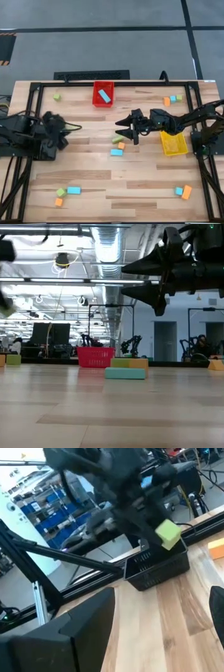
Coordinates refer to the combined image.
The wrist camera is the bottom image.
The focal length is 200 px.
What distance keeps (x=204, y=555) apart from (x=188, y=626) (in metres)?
0.205

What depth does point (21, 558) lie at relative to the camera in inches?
23.53

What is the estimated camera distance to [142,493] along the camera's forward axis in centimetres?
33.2

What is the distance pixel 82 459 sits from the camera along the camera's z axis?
0.296 meters

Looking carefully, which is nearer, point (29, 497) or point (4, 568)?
point (29, 497)

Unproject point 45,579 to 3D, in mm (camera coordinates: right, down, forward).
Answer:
(-191, 58, 630)

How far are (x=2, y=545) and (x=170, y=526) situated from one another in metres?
0.464

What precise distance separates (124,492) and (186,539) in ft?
0.924

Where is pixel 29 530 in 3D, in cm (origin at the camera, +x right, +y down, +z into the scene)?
(-145.6, -53.6, 391.9)

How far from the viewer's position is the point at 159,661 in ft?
0.934

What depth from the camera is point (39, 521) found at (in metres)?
4.072

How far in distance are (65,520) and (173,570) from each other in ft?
13.589

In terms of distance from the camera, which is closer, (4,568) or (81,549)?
(81,549)

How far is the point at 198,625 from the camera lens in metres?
0.296

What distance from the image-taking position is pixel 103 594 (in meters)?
0.095

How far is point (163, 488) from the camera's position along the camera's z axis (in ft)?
1.136

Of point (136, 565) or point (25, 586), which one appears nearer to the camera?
point (136, 565)
